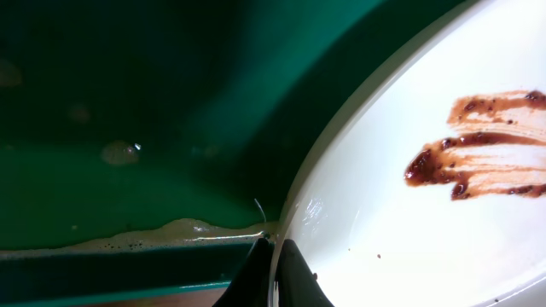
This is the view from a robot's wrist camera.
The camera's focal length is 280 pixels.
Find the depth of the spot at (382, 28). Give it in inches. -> 2.9
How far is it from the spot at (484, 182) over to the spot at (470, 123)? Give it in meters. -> 0.035
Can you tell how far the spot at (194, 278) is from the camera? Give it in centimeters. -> 10.3
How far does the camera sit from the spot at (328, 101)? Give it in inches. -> 3.3
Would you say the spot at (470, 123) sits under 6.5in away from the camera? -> Yes.
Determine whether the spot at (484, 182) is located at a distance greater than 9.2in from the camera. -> No.
